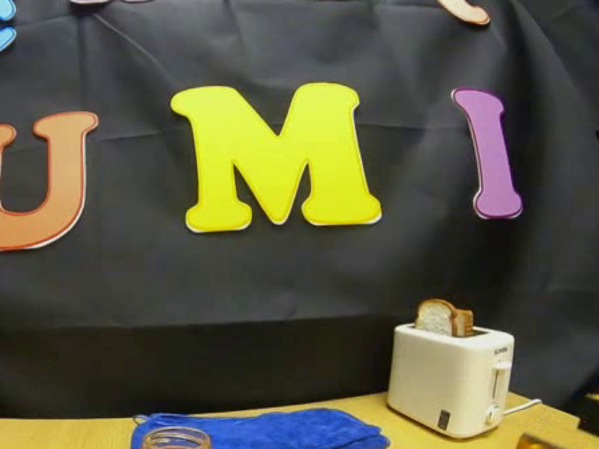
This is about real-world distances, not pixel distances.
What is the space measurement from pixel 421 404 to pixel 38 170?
0.679 meters

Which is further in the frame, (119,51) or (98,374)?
(119,51)

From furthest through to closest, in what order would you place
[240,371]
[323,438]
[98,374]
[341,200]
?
[341,200] → [240,371] → [98,374] → [323,438]

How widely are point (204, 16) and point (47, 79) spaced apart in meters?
0.305

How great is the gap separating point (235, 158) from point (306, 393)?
16.65 inches

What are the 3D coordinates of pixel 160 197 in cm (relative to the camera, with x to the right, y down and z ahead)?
(-19.7, -4.6, 59.4)

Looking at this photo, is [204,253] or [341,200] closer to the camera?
[204,253]

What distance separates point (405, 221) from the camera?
722 millimetres

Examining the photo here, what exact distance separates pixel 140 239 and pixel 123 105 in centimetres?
24.4

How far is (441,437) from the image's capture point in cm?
51.5

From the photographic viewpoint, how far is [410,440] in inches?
19.93

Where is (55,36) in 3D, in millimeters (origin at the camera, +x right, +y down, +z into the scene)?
(-359, -393, 597)

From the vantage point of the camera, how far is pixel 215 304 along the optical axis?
0.590 m

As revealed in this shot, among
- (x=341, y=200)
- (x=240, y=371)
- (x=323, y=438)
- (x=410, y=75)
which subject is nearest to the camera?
(x=323, y=438)

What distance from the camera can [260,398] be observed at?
0.610m

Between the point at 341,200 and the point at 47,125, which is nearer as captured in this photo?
the point at 47,125

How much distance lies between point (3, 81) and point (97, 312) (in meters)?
0.465

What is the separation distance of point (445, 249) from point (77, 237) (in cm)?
61.0

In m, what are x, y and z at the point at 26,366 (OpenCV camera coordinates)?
(-0.382, 0.228, 0.485)

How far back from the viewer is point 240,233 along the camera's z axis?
62.6 centimetres

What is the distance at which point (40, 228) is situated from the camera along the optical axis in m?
0.521

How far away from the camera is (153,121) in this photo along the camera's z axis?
0.615 meters

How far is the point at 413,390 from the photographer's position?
591 mm
